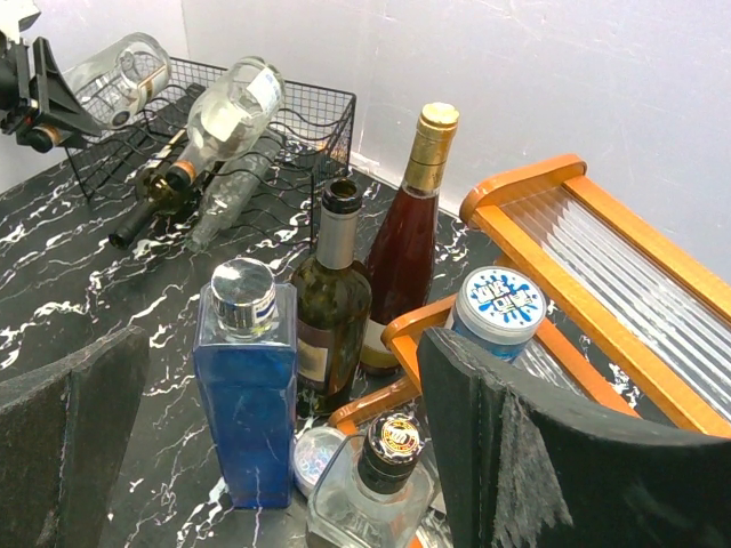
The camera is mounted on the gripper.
In a depth map where nearer surfaces are rendered brighter, which of the blue square bottle near column 243, row 351 or the reddish wine bottle near column 401, row 251 would appear darker?
the reddish wine bottle
Would the reddish wine bottle near column 401, row 251 have to move rightward in the image to sit directly above or below the blue square bottle near column 243, row 351?
no
Suppose a sound pulse were emitted from the camera. Which would it hit sooner, the reddish wine bottle near column 401, row 251 or the blue square bottle near column 243, row 351?
the blue square bottle
Which way, right or left in the camera view, would the reddish wine bottle near column 401, row 251 need to slide to close the horizontal gap with the blue square bottle near column 243, row 351?
left
